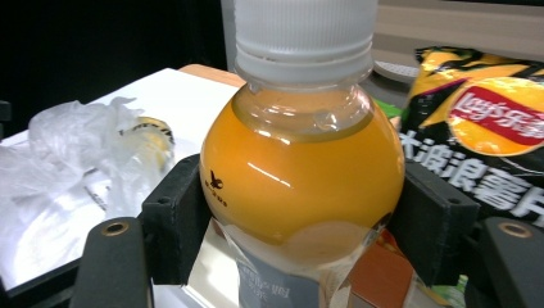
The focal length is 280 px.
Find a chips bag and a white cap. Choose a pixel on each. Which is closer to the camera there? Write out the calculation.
Chips bag: at (472, 128), depth ≈ 19.5 cm
White cap: at (304, 37), depth ≈ 5.7 cm
Depths: 5.7 < 19.5
Closer to the camera: white cap
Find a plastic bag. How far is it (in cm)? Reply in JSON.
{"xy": [91, 163], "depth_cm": 37.8}
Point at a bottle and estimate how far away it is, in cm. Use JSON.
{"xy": [303, 161], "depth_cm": 6.4}
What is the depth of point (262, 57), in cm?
6.2
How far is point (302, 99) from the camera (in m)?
0.066
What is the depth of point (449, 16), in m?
1.142
